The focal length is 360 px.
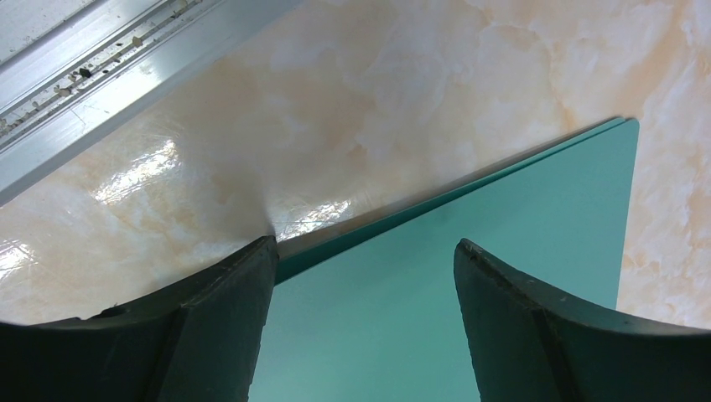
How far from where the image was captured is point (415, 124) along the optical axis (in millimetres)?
143

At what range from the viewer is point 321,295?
16.4cm

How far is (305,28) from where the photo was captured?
0.386 feet

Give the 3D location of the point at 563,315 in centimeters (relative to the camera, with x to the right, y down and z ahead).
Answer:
(4.1, 2.3, 7.2)

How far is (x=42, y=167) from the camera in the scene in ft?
0.388

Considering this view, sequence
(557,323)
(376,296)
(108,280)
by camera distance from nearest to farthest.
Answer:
(557,323)
(108,280)
(376,296)

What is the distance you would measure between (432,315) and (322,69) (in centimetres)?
13.4

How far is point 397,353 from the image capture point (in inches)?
7.62

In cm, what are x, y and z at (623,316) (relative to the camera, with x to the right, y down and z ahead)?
(5.4, 2.4, 7.3)

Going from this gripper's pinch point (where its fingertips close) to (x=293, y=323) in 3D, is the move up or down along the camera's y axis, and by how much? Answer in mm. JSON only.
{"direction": "down", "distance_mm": 37}

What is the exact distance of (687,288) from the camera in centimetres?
25.4

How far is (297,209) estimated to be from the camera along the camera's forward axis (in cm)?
14.8

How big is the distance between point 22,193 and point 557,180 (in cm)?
21.4

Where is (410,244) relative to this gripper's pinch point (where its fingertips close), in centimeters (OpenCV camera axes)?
(2.2, 0.1, 1.8)

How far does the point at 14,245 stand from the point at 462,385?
0.760 feet

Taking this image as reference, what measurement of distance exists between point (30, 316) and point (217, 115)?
11.1 cm

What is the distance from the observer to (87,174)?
122mm

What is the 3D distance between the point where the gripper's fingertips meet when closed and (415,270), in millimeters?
38

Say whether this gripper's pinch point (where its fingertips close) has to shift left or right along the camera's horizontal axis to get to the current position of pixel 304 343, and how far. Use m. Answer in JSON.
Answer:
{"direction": "left", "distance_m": 0.027}

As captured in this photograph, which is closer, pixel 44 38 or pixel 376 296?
pixel 44 38

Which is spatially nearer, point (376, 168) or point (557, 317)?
point (557, 317)

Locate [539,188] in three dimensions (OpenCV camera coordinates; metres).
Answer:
(0.085, -0.006, 0.172)

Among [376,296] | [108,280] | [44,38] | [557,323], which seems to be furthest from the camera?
[376,296]

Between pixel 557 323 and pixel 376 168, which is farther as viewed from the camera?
pixel 376 168

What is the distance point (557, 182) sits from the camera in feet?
0.571

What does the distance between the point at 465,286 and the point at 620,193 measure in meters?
0.121
